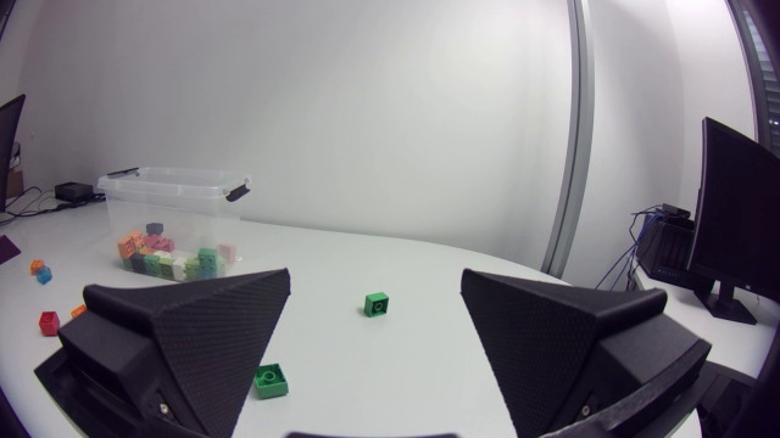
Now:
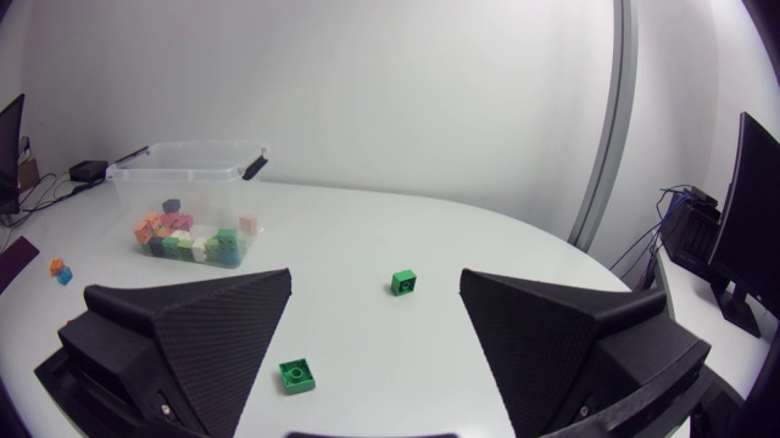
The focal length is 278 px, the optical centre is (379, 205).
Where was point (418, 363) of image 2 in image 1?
[393, 373]
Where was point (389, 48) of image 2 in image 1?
[364, 95]
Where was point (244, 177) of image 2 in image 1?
[228, 197]
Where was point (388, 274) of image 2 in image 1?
[360, 299]
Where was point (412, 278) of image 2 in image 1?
[385, 299]
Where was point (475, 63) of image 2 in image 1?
[443, 108]
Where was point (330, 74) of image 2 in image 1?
[309, 119]
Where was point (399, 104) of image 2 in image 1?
[372, 147]
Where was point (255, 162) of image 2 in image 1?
[238, 188]
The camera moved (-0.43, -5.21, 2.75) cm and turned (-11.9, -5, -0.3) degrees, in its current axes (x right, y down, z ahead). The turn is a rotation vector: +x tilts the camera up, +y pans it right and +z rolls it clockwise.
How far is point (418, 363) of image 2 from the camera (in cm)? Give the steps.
In image 1: (393, 373)
Lens distortion: too large to triangulate
Estimated depth ≈ 29.4 cm
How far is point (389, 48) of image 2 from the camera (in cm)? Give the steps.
In image 1: (364, 95)
Lens distortion: too large to triangulate
Estimated depth ≈ 63.0 cm
